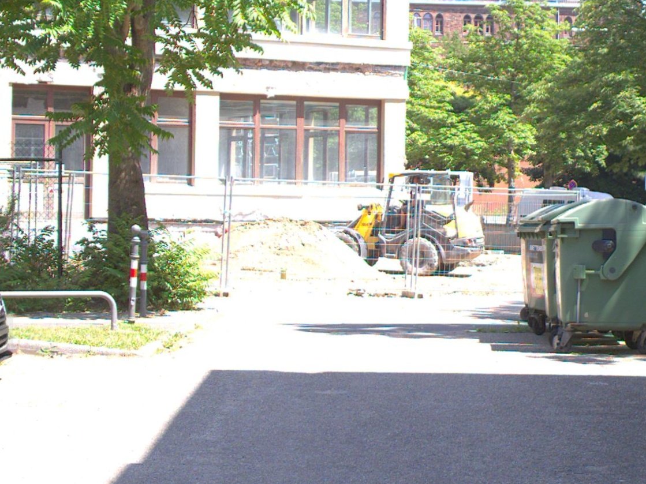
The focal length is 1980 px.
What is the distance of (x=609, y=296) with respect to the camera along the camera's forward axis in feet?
60.1

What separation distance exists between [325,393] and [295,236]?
30.3m

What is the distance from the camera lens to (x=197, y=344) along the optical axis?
19.0 m

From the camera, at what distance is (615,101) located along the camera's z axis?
2511 inches

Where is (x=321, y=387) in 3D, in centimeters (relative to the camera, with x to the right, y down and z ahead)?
(-1, 108, 1471)

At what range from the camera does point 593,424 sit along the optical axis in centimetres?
1264

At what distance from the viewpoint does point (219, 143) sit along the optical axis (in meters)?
54.0

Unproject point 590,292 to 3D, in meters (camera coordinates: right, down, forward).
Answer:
(2.50, 0.46, 18.40)

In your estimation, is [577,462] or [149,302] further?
[149,302]

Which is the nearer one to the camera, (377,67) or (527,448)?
(527,448)

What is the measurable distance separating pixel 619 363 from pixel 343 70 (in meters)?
38.6

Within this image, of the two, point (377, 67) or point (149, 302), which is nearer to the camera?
point (149, 302)

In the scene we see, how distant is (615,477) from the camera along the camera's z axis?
10356mm

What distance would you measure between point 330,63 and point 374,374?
40.0 m

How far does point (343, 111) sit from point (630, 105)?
32.1 feet

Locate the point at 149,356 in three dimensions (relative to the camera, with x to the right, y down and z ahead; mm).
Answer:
(-1501, 980, 17165)

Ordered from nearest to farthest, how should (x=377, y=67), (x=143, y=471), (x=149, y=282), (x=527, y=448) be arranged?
(x=143, y=471) < (x=527, y=448) < (x=149, y=282) < (x=377, y=67)

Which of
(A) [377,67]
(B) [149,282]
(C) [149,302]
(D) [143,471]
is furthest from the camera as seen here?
(A) [377,67]

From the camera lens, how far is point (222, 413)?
519 inches

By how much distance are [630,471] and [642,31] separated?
56006mm

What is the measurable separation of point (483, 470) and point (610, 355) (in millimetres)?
8069

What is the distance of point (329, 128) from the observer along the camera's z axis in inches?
2201

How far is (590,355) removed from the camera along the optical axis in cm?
1832
